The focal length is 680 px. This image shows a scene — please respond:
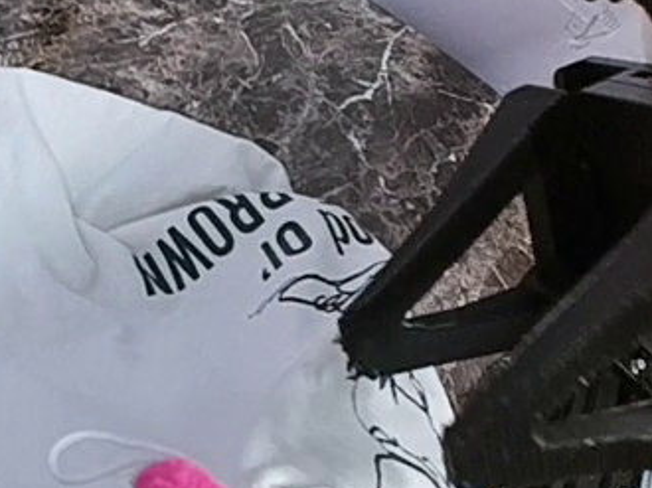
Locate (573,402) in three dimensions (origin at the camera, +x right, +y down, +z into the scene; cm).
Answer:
(17.8, 10.6, 45.1)

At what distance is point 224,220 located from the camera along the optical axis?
13.11 inches

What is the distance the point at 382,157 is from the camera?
50.4 centimetres

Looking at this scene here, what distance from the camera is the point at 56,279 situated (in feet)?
1.009

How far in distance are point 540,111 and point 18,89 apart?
304 mm

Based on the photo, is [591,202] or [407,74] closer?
[591,202]

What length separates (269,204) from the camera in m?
0.341

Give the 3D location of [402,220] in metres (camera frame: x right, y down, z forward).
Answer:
(0.053, -0.017, 0.470)

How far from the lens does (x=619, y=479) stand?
0.423 metres

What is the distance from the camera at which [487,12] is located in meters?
0.675

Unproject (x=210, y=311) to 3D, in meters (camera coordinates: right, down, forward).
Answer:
(-0.053, 0.031, 0.305)

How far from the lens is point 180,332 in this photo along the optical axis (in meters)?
0.298

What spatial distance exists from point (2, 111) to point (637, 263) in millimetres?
337

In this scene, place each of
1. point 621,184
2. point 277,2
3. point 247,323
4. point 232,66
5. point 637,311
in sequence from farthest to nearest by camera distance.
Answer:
point 277,2 > point 232,66 > point 247,323 > point 621,184 > point 637,311

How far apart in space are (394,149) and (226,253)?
0.230 meters

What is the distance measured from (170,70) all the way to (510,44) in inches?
15.37

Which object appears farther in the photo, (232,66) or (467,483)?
(232,66)

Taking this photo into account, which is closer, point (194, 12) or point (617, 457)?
point (617, 457)

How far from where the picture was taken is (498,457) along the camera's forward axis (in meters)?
0.109

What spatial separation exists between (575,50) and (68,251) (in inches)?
21.99

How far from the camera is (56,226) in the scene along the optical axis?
1.059ft

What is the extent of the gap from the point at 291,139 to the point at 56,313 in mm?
226

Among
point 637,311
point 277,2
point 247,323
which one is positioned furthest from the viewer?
point 277,2
